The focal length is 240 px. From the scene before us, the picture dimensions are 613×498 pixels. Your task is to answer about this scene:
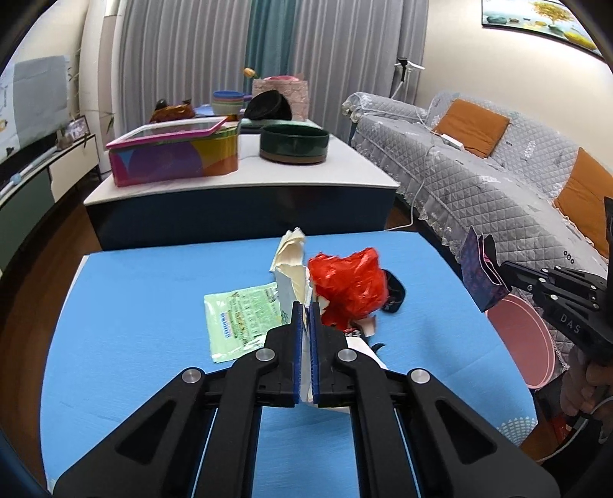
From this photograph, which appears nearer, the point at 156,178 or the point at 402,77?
the point at 156,178

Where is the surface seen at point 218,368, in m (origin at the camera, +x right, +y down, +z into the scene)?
(-0.097, 0.130, 0.222)

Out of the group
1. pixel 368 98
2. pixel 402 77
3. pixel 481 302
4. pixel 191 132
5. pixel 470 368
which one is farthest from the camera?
pixel 402 77

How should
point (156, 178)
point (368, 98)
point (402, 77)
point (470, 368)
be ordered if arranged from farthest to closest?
point (402, 77)
point (368, 98)
point (156, 178)
point (470, 368)

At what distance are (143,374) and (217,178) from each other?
30.7 cm

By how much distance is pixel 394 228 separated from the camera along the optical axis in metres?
1.038

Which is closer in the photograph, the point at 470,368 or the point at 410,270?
the point at 470,368

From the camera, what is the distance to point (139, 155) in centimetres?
29.4

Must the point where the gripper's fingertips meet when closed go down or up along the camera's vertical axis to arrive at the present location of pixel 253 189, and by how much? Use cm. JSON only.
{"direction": "up", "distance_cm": 12.9}

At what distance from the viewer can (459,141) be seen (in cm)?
116.9

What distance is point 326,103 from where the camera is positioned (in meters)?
1.891

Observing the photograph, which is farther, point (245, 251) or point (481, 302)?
point (245, 251)

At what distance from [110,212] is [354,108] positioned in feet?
5.692

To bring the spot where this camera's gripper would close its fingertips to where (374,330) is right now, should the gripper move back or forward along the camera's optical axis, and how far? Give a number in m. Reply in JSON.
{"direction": "forward", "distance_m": 0.131}

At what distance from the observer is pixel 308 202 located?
38.9 centimetres

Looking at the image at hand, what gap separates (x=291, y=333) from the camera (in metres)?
0.087

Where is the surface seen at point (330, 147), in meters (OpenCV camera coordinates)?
(0.061, -0.263, 0.567)

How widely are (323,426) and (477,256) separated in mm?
223

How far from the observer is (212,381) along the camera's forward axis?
6.3 centimetres

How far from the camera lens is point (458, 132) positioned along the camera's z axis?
119.0cm

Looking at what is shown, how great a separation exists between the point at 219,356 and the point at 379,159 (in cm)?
141.7

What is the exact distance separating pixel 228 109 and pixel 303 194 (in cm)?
57.9

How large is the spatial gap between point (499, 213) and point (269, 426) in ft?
2.876

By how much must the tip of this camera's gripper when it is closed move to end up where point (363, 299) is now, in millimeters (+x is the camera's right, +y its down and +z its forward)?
(58, 16, 105)

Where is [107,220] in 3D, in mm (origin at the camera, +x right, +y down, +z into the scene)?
(-356, -52, 305)

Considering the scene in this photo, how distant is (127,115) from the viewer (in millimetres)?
1410

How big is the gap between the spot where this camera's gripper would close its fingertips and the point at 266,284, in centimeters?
20.4
